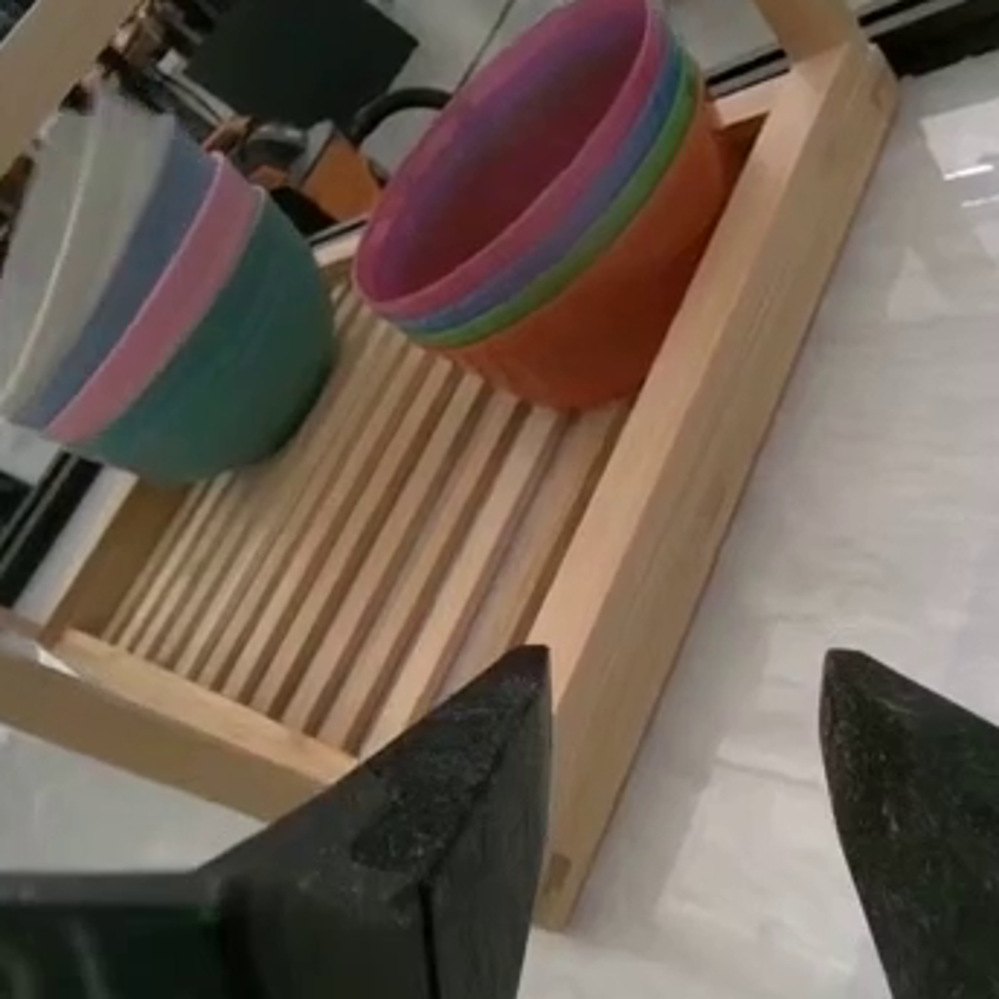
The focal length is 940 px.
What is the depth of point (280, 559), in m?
0.378
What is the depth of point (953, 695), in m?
0.175
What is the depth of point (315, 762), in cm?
26.9
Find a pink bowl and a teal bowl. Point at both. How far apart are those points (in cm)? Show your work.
Pink bowl: pixel (216, 242), depth ~ 38.0 cm
Teal bowl: pixel (222, 408), depth ~ 40.4 cm
Difference in the image plane ~ 6.5 cm
Depth difference = 40.4 - 38.0 = 2.4 cm
Distance = sqrt(difference in the image plane**2 + depth difference**2) = sqrt(6.5**2 + 2.4**2) = 6.9 cm
